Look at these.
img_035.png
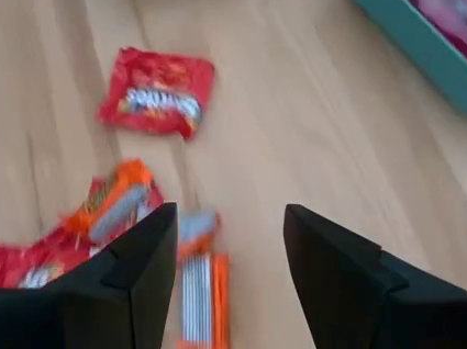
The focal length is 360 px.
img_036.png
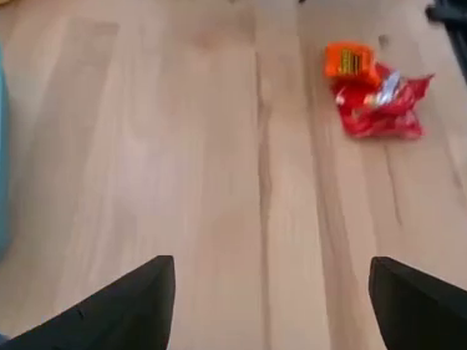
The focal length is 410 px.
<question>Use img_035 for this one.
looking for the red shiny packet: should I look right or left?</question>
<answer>Left</answer>
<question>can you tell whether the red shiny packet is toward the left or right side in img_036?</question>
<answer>Right</answer>
